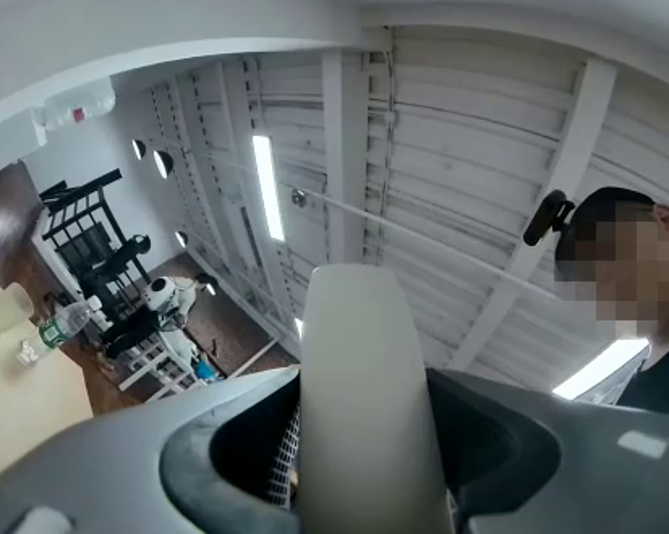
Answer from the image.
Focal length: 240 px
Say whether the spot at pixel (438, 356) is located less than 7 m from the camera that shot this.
Yes.
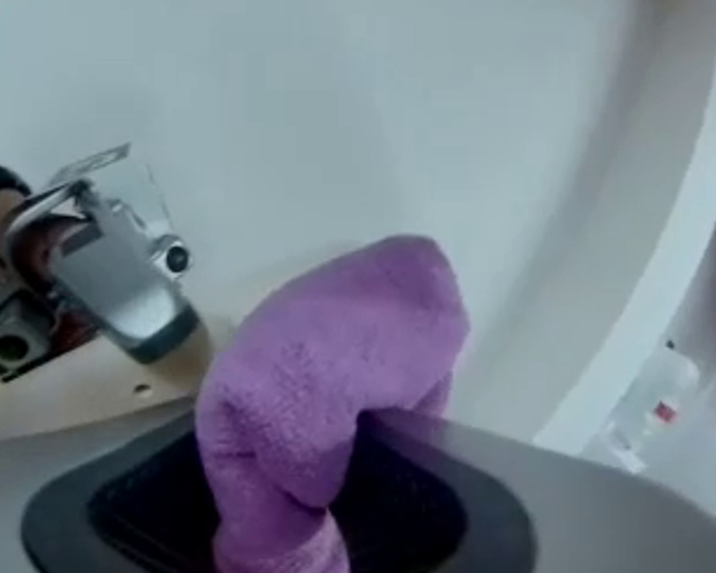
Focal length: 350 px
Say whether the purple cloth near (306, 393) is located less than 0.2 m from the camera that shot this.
Yes.
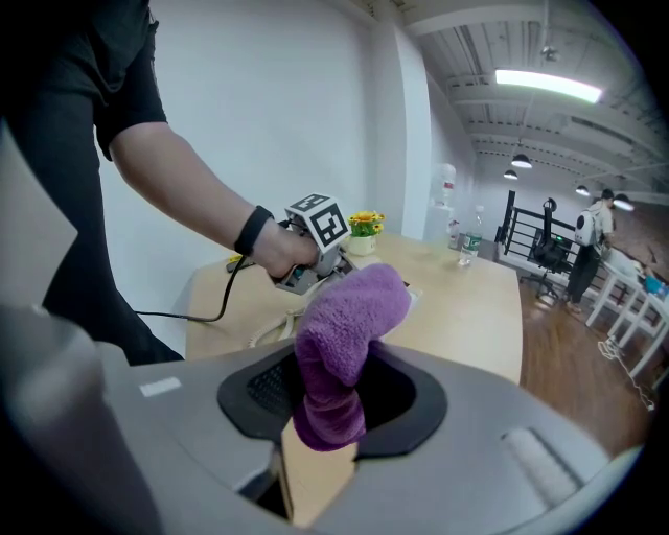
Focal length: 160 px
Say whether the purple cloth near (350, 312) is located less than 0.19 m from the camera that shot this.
Yes.
